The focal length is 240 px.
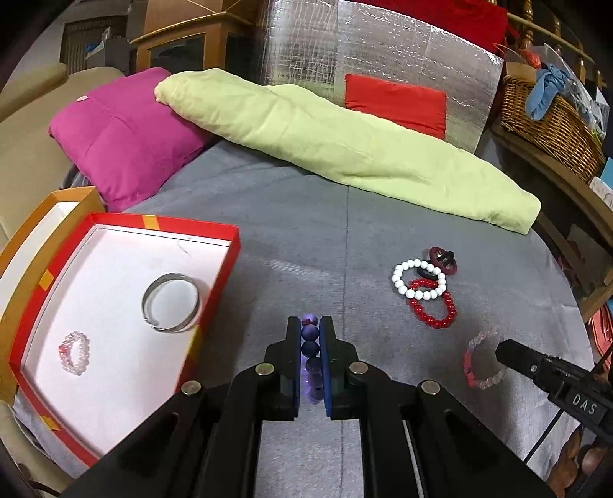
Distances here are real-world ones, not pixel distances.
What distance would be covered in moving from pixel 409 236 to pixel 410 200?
11.4 cm

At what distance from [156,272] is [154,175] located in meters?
0.221

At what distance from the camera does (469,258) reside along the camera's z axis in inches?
11.79

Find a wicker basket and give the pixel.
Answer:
(552, 114)

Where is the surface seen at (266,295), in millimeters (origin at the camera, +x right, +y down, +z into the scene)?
(-38, 31, 222)

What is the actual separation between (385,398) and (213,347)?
15.4cm

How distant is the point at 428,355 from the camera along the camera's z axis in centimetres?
19.0

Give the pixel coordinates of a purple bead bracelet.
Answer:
[309,346]

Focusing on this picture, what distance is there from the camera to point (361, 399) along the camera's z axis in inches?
2.68

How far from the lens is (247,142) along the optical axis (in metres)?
0.364

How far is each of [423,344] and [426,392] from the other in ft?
0.520

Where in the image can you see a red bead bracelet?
[433,306]

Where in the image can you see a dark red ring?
(442,259)

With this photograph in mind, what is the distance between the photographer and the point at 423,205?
0.389 meters

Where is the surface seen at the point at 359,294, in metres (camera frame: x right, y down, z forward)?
(0.055, 0.033, 0.237)

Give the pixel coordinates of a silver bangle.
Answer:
(170, 302)

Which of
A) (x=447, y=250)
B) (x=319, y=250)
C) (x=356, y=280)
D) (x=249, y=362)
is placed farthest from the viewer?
(x=447, y=250)

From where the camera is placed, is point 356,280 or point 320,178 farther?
point 320,178

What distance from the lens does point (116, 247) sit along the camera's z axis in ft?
0.761

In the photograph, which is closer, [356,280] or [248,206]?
[356,280]

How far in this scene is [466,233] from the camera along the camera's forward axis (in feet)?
1.146

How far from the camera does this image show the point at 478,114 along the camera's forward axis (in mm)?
631

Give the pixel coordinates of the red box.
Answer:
(215,290)
